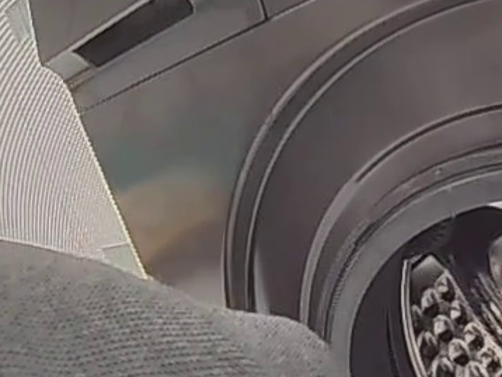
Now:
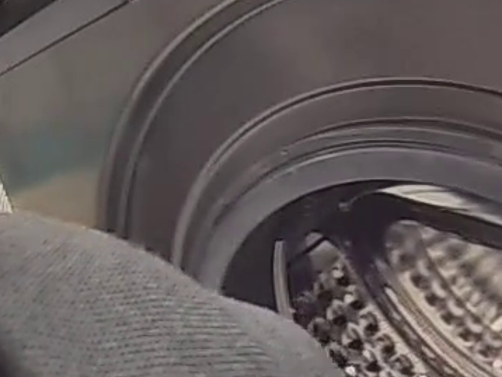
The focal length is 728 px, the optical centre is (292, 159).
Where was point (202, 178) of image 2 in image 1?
[343, 198]
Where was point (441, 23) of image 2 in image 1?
out of view
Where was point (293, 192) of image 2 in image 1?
[447, 211]
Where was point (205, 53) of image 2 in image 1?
[352, 70]
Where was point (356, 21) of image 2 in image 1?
out of view
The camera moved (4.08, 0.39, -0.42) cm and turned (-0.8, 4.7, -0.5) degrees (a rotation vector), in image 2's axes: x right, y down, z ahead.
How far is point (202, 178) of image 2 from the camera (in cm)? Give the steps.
Match in image 1: (343, 198)
Lens distortion: small
Without the rotation = (343, 198) rotated by (0.8, -4.7, 0.5) degrees = (283, 188)
Parallax in x = 283 − 202 = 81 px
Pixels from centre = 283 − 292 = -9 px
Depth = (focal length × move right − pixels from centre × move ahead) ÷ parallax = (728 × 4.08 − (-9) × (-0.42)) ÷ 81 = (2970.24 − 3.78) ÷ 81 = 2966.46 ÷ 81 = 36.6 cm
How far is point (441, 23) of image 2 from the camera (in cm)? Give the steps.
Match in image 1: out of view, so can't triangulate
Estimated depth ≈ 26.1 cm
